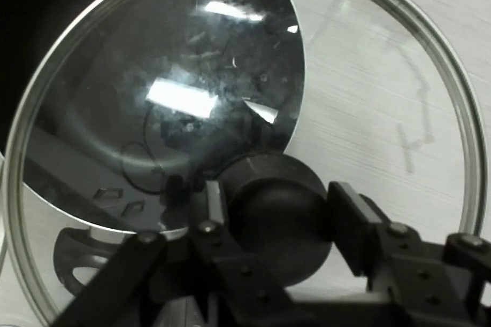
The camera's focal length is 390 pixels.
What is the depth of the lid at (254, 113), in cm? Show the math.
True span ≈ 24.2 cm
Opposite edges: (4, 165), (462, 70)
Span in the image = sqrt((462 - 4)^2 + (165 - 70)^2) = 468 px
Distance from the camera = focal length * true span / span in the image = 390 * 24.2 / 468 = 20.2 cm
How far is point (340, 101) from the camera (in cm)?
39.7
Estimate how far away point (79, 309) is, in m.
0.090
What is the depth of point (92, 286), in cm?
9.7
